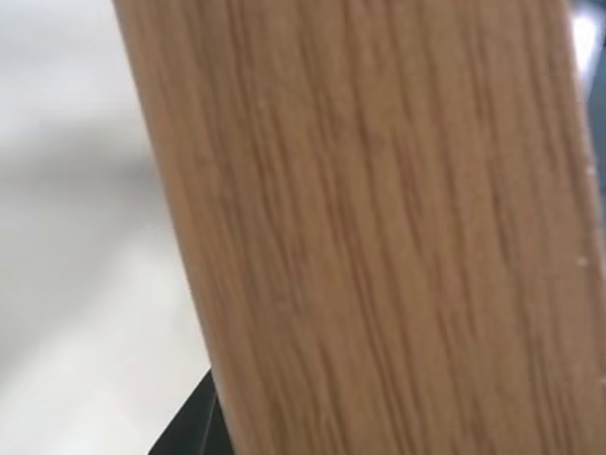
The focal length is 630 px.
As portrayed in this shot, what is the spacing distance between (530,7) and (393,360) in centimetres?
3.3

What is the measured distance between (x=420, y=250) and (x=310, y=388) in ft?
0.053

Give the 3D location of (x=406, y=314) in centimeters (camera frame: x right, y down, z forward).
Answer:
(0.9, 0.8, 5.6)

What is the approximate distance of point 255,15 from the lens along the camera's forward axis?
0.056 meters

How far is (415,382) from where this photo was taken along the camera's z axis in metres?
0.056

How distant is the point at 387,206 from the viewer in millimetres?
56

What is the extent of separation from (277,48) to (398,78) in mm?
11

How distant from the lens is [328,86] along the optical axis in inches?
2.19

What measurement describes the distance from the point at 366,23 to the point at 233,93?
0.043 ft

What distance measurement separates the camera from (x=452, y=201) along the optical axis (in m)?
0.055

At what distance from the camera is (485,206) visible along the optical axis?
0.179 ft

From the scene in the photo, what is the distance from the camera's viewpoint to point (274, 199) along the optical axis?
0.057 metres

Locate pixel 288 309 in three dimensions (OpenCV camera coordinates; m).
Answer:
(-0.001, 0.007, 0.057)

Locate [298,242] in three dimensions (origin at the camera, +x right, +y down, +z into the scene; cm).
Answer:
(0.0, 0.1, 5.7)

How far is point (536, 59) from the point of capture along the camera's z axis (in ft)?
0.176

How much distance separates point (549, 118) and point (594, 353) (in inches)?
0.84

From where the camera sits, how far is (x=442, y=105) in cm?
5.5
